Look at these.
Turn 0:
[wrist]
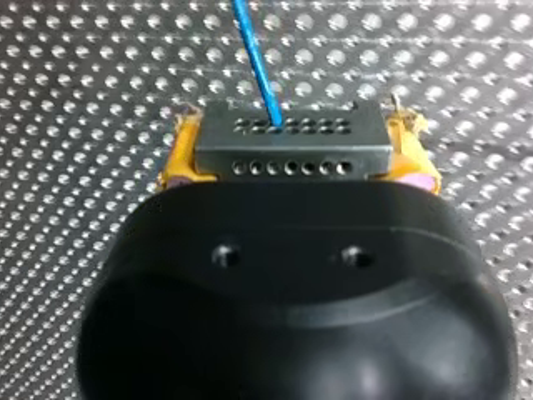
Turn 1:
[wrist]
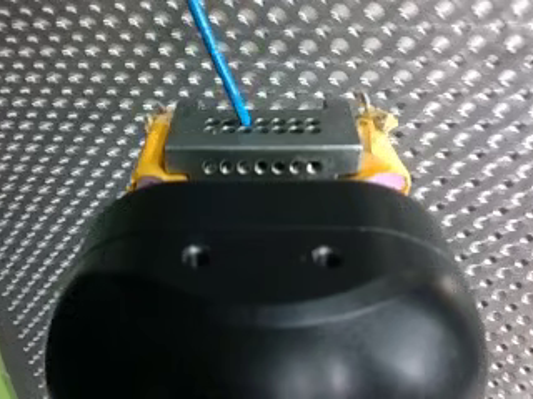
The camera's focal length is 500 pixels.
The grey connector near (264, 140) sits 0.12 m from the camera.
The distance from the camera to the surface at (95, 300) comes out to 0.08 m.
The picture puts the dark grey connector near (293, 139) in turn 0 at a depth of 0.12 m.
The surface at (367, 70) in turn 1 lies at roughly 0.32 m from the camera.
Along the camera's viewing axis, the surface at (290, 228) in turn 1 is 0.08 m out.
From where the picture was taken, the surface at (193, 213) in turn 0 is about 0.09 m away.
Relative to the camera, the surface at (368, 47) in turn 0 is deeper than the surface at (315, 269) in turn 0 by 0.22 m.
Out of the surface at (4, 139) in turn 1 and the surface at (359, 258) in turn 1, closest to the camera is the surface at (359, 258) in turn 1.
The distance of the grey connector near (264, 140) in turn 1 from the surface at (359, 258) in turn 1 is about 0.05 m.
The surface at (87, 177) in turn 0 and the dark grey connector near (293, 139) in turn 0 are 0.32 m apart.
